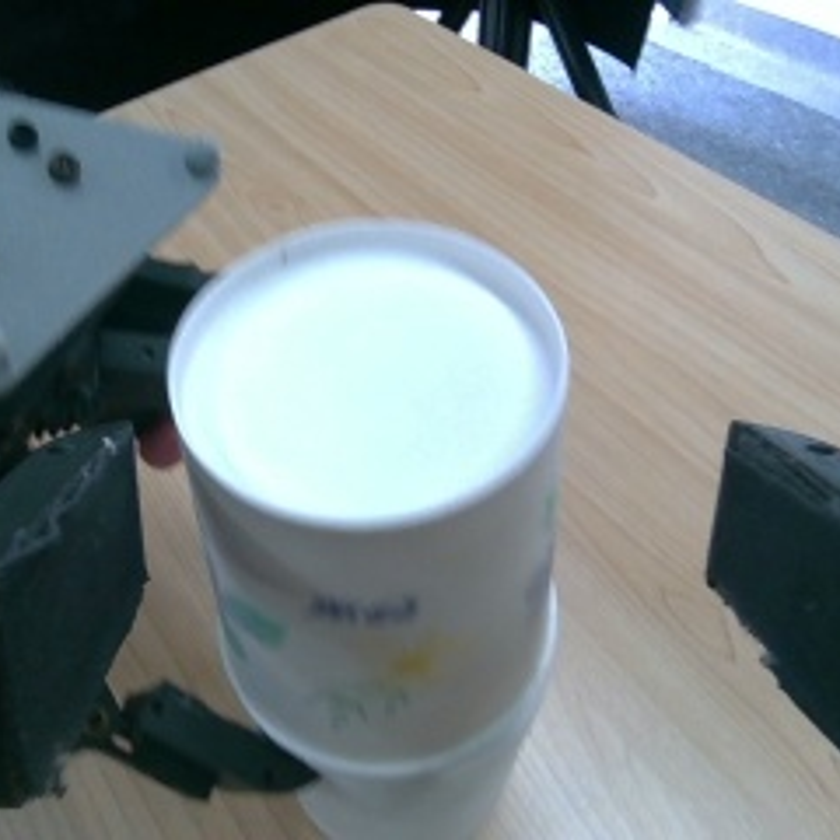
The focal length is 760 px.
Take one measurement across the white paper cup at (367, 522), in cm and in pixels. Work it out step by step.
Actual span: about 9.5 cm
Edge pixels: (367, 222), (367, 761)
Apparent span = 761 - 222 = 539 px
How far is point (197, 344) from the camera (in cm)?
11.7
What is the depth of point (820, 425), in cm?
31.2
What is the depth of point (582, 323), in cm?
35.6
